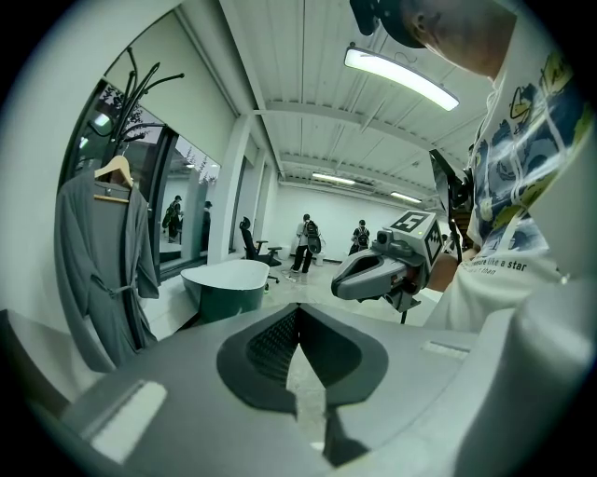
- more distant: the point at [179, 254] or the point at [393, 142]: the point at [393, 142]
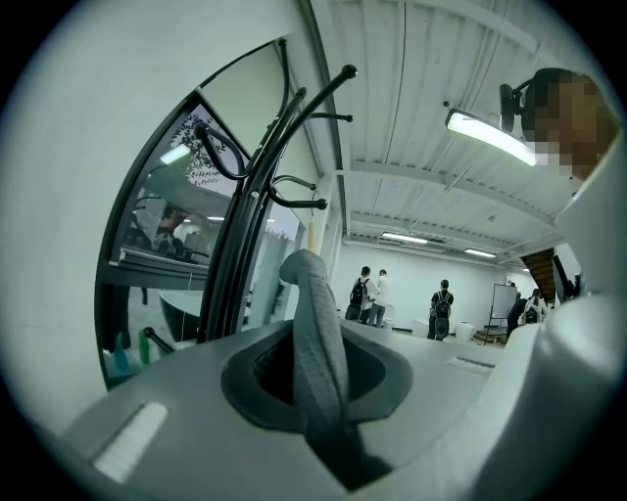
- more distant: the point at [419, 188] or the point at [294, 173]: the point at [419, 188]
